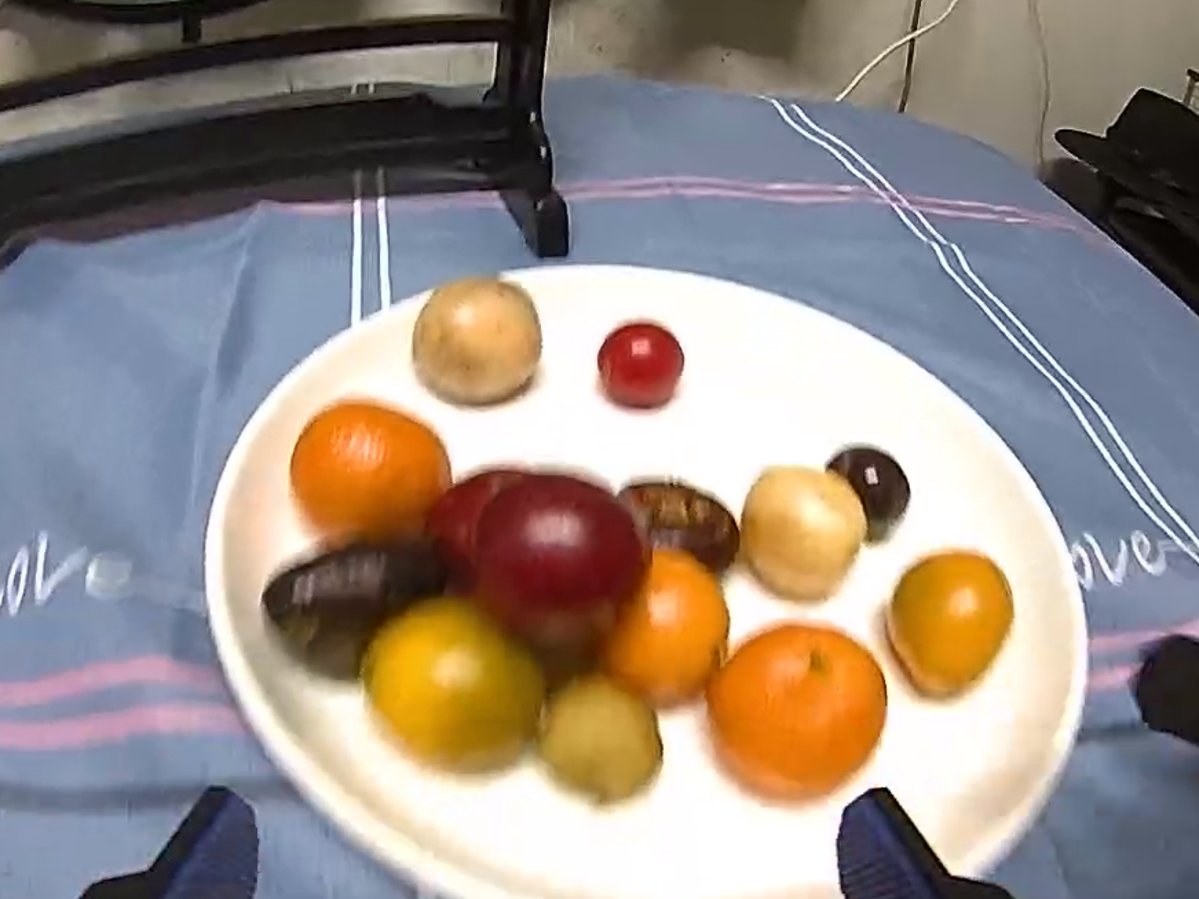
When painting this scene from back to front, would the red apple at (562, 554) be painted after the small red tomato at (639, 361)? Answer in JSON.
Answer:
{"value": "yes"}
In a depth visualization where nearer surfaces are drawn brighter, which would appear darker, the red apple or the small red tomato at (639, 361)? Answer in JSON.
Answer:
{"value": "the small red tomato"}
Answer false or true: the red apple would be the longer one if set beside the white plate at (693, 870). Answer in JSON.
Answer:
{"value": "false"}
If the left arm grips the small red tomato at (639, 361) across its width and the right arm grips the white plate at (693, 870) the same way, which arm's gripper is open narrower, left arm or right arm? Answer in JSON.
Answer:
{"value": "left arm"}
